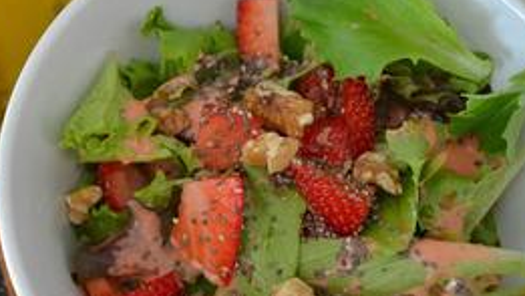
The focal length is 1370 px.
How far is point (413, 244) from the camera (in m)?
0.414
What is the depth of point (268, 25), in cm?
45.6
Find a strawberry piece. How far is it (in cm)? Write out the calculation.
Position in the image: (210, 226)
Edges: (208, 278), (214, 178)
Size in the image = √((214 − 208)² + (278 − 178)²) = 100 px
Real size ≈ 3.1 cm
Depth = focal length × real size ÷ size in the image = 1370 × 3.1 ÷ 100 = 42.5 cm
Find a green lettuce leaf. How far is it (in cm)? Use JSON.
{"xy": [266, 256], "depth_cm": 41.9}
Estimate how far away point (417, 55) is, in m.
0.429
